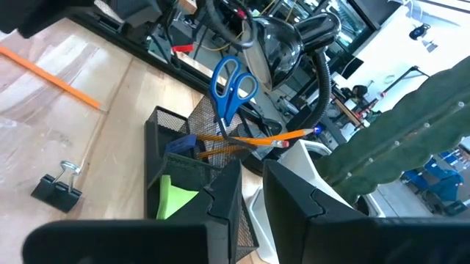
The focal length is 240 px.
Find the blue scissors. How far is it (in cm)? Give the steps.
Location: (229, 101)
Edge pixels: (212, 75), (243, 102)
Span in the image = sqrt((243 - 212)**2 + (102 - 75)**2) = 41 px
Physical span ~ 5.9 cm
Distance from the camera = focal length * physical span / span in the image = 240 * 5.9 / 41 = 34.5 cm
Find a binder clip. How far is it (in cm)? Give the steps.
Location: (57, 193)
Edge pixels: (46, 175), (79, 197)
Span in the image = sqrt((79 - 46)**2 + (197 - 175)**2) = 40 px
Physical span ~ 3.3 cm
Distance from the camera = focal length * physical span / span in the image = 240 * 3.3 / 40 = 19.8 cm
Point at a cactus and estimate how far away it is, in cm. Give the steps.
Location: (421, 128)
Edge pixels: (390, 110), (428, 160)
Span in the image = sqrt((428 - 390)**2 + (160 - 110)**2) = 63 px
Physical span ~ 6.4 cm
Distance from the camera = focal length * physical span / span in the image = 240 * 6.4 / 63 = 24.4 cm
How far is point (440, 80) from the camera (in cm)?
24.6
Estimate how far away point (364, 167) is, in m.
0.27
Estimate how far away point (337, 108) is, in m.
3.60
